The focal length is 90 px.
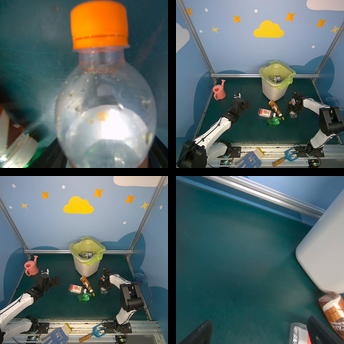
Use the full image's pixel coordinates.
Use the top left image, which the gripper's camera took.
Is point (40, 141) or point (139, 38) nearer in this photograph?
point (139, 38)

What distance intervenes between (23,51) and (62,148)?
0.306 ft

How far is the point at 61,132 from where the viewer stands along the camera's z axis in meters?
0.071

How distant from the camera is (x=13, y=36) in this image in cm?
10.7

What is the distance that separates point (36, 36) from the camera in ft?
0.322

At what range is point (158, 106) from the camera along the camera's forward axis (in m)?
0.080

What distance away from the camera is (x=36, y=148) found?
0.142 meters

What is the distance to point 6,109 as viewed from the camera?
148mm

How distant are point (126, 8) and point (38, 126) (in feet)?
0.515

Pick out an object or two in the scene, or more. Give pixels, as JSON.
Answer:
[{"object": "clear orange-capped bottle", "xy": [103, 101]}]

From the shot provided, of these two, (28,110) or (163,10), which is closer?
(163,10)

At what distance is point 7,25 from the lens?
105 millimetres

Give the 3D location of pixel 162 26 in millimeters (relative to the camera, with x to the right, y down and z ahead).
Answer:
(61, -42, 59)

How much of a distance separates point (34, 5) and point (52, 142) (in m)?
0.107

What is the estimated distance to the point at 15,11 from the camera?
0.097 metres

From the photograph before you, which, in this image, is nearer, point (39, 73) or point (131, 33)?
point (131, 33)

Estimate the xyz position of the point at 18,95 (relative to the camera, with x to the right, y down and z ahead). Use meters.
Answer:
(-0.075, 0.012, 0.132)
